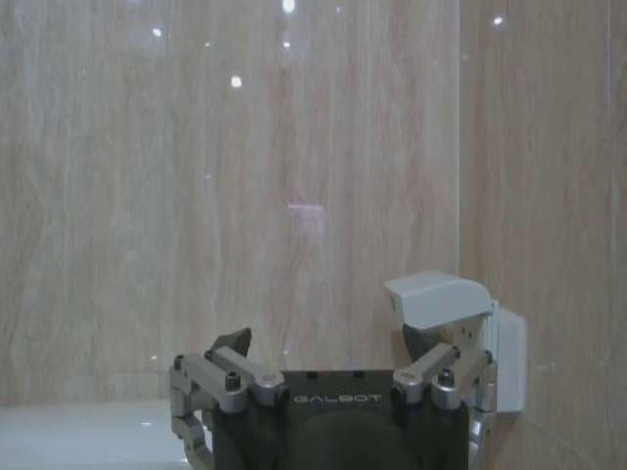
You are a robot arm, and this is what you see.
Pixel column 279, row 166 — depth?
Roughly 19.4 in.

Depth estimate for pixel column 415, row 205, please.
Roughly 19.6 in.

Okay, how far behind pixel column 563, row 301 does pixel column 169, row 128 sit?
Roughly 5.9 in.

how about pixel column 167, row 199, is it farther than 14 in from the camera
(yes/no)
Yes.

Find the distance between pixel column 279, row 166 and pixel column 61, row 327.
Roughly 14.4 in.

